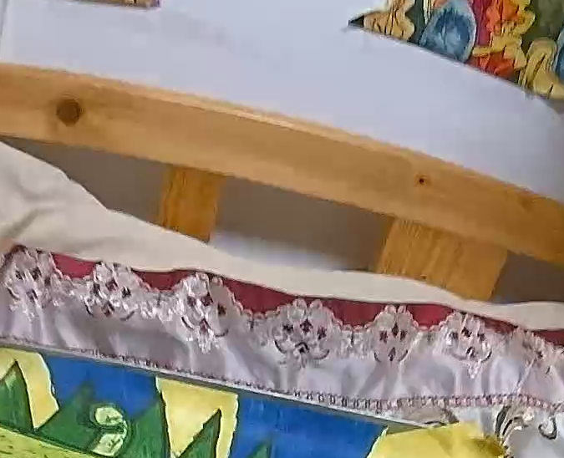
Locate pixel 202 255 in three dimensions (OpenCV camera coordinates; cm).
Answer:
(-5.8, 1.9, 44.9)

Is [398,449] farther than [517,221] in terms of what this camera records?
No

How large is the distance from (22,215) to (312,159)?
0.747 ft

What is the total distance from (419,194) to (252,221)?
0.142 meters

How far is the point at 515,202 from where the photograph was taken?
52.5 centimetres

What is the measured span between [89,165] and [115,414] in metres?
0.203

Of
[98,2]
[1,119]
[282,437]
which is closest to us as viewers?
[282,437]

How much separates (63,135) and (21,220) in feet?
0.255

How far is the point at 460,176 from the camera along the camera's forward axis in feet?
1.680

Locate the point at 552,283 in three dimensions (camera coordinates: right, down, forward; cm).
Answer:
(26.2, 4.4, 55.6)

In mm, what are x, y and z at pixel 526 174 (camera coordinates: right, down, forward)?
(245, -61, 588)

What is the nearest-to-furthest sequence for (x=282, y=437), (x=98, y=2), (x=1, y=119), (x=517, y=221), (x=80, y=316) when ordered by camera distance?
(x=282, y=437), (x=80, y=316), (x=1, y=119), (x=98, y=2), (x=517, y=221)

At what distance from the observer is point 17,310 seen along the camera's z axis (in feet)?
1.337

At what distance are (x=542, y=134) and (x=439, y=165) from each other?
0.493 feet

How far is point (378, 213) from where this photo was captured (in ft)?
1.691

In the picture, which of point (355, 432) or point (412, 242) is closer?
point (355, 432)

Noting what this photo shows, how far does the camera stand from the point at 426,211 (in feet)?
1.700

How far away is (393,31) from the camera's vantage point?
20.87 inches

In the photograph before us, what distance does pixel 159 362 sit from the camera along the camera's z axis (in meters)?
0.408

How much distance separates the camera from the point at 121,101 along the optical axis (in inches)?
18.16

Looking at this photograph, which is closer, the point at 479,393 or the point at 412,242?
the point at 479,393

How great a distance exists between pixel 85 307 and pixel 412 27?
0.367 meters

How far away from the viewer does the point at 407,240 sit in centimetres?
52.6
